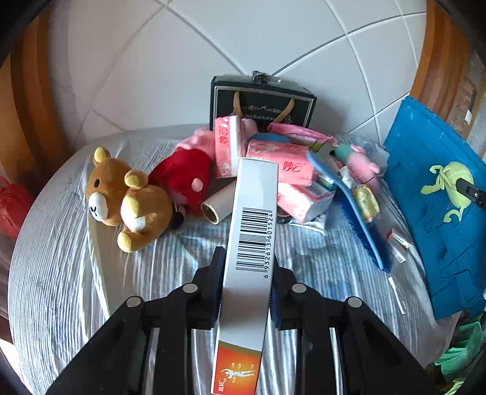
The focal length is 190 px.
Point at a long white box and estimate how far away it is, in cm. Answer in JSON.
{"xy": [249, 261], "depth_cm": 8.4}
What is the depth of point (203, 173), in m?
0.298
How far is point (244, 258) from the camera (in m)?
0.084
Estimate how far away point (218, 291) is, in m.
0.079
